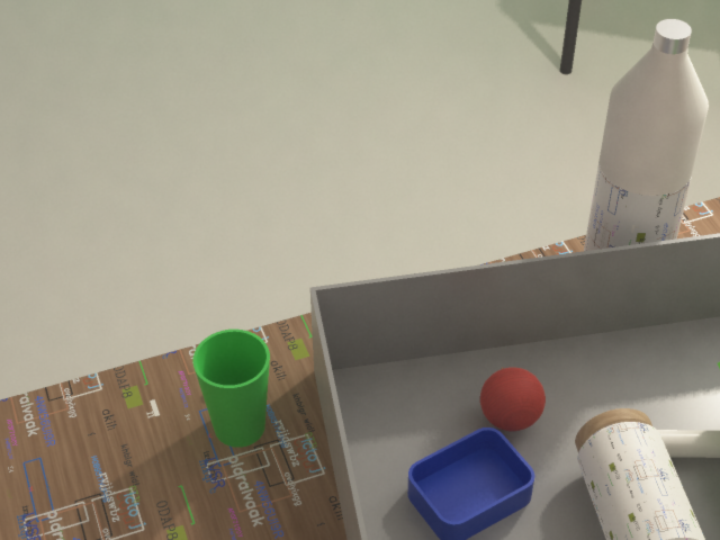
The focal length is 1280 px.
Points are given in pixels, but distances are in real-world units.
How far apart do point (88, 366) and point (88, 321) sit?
4.42 inches

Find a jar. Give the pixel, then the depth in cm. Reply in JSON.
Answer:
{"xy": [633, 479], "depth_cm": 106.6}

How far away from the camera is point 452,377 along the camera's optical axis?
1246 mm

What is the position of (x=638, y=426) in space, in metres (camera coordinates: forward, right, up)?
(1.104, 0.239, -0.135)

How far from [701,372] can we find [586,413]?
12.6 centimetres

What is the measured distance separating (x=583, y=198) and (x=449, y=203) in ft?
0.904

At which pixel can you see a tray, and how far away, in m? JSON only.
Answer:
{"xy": [470, 484], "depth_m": 1.156}

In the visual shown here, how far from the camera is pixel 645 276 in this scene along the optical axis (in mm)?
1234

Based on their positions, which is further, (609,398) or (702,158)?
(702,158)

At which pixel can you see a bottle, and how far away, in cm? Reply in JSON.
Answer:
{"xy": [648, 145], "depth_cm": 116.0}

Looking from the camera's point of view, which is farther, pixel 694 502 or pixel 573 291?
pixel 573 291

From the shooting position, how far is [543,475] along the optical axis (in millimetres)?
1166

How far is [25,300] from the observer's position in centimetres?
245.5

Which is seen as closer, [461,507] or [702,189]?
[461,507]

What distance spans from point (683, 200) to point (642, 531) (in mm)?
348

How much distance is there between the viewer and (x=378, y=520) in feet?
3.717

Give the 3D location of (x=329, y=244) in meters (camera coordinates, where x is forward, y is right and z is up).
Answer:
(2.557, -0.062, 0.051)

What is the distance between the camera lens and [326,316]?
1196 millimetres

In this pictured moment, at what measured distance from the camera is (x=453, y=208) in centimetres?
262.8

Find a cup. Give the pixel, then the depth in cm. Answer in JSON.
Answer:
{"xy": [230, 367], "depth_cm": 118.6}

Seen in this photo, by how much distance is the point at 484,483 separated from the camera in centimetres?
115.7
